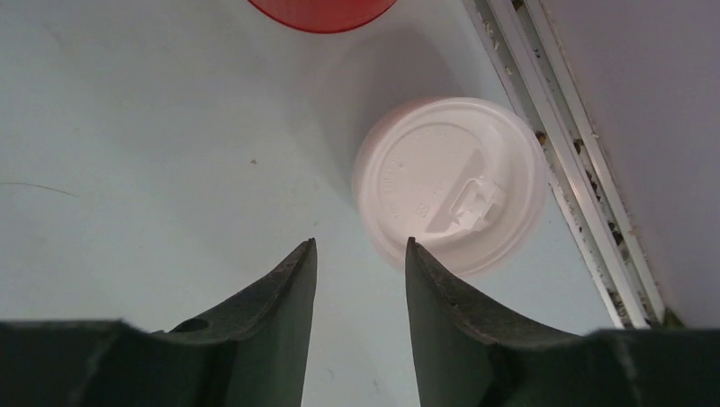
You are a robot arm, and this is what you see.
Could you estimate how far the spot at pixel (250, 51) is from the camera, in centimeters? 20.1 centimeters or so.
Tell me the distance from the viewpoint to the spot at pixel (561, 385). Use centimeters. Looks like 3.9 centimeters.
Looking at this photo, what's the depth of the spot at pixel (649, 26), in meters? The spot at pixel (649, 26) sits about 0.206 meters away.
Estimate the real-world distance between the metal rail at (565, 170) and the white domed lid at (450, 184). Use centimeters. Around 11.8 centimeters, point to point.
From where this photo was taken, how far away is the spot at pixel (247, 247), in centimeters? 22.4 centimeters or so.
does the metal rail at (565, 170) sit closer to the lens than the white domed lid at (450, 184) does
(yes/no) No.
